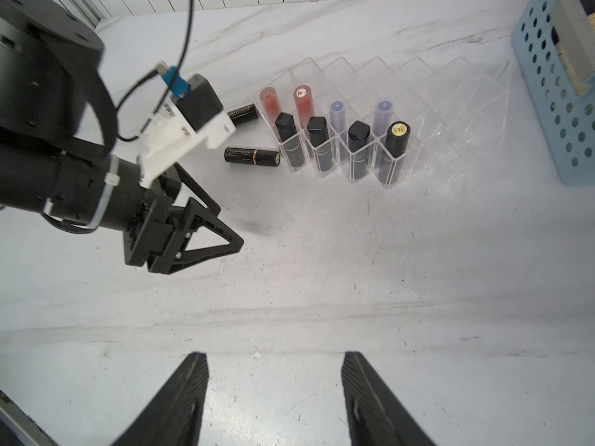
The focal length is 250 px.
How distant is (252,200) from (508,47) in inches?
14.28

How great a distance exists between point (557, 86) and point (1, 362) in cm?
77.5

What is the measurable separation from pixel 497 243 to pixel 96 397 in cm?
49.3

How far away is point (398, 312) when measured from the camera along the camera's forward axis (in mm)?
266

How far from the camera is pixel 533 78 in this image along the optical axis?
0.990 ft

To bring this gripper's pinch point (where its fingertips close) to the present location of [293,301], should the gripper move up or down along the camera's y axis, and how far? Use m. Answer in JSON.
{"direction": "down", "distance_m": 0.033}

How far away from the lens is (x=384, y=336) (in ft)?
0.857

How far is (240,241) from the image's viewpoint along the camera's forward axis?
9.53 inches

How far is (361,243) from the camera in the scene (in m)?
0.294

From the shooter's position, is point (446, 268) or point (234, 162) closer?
point (446, 268)

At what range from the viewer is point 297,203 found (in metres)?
0.325

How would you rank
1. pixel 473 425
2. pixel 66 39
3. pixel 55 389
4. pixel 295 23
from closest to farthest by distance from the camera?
pixel 66 39, pixel 473 425, pixel 55 389, pixel 295 23

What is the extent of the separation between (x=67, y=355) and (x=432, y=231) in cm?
49.7

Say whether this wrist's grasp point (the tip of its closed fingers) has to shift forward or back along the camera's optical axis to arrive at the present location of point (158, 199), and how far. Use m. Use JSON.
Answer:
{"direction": "forward", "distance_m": 0.087}

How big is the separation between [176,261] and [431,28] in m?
0.436

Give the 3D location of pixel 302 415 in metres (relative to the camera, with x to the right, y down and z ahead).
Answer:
(0.004, 0.180, 0.251)

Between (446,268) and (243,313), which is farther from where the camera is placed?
(243,313)

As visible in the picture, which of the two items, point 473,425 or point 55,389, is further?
point 55,389

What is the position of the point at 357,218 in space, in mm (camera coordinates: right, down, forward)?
(69, -5, 304)

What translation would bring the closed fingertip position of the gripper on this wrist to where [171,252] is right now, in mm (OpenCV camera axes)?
(-98, -28, 106)

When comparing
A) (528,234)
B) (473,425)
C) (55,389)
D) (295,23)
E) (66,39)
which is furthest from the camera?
(295,23)

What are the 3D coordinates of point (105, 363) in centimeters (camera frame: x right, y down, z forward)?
(-25.4, 17.3, 30.6)

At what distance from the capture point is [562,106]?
0.867ft

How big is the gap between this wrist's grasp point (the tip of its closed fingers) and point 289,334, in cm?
19.3

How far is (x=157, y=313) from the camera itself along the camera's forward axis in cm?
31.3

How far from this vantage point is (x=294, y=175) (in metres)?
0.338

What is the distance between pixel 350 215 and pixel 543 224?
7.05 inches
